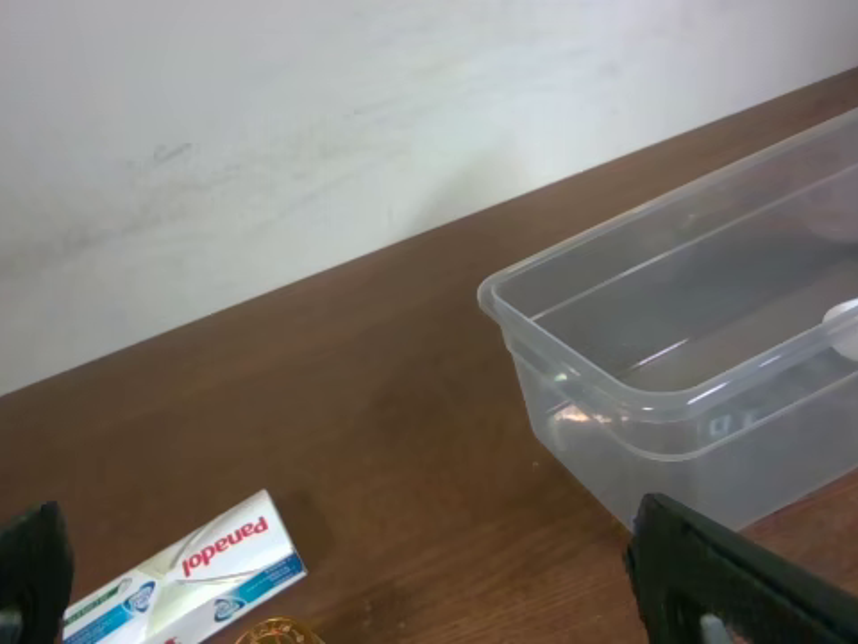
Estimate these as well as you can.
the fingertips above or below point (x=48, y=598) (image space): above
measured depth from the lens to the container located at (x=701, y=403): 19.4 cm
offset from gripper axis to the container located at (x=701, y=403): 11.7 cm to the right, then 3.7 cm down
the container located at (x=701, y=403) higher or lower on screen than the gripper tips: higher
